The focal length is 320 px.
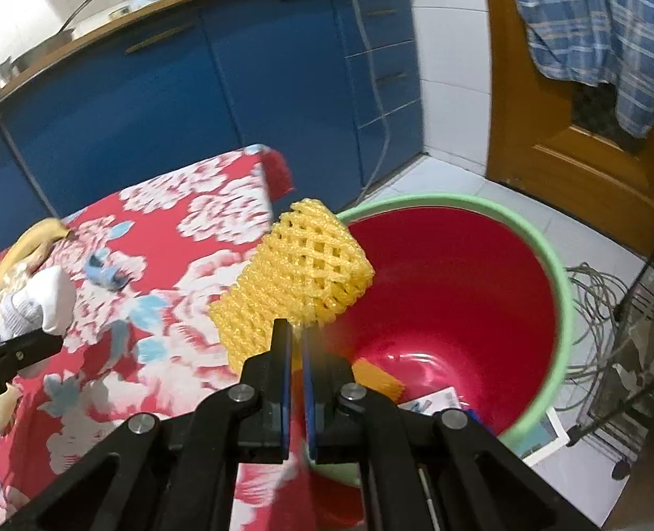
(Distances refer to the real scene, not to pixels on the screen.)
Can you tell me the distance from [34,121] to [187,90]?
33.7cm

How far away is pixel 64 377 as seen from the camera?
0.19 metres

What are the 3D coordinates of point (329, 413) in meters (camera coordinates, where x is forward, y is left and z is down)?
(0.075, -0.001, 0.037)

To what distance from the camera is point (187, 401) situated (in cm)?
16.9

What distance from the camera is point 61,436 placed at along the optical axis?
0.492 feet

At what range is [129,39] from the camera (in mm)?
422

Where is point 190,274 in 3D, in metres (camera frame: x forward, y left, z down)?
(0.246, 0.110, 0.008)

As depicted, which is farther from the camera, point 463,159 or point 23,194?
point 463,159

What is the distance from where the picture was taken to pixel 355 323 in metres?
0.40

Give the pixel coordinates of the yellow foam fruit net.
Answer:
(298, 277)

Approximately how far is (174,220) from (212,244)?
77mm

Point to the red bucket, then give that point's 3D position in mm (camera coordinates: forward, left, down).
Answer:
[555, 277], at (185, -161, 11)

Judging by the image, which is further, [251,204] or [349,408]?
[251,204]

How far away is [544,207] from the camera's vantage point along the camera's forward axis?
3.176 ft

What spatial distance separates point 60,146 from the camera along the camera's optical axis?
1.430 feet

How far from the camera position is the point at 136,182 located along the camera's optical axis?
0.59 metres

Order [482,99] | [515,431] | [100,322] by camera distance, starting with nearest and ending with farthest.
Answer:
[515,431] → [100,322] → [482,99]

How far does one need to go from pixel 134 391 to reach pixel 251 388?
0.15m
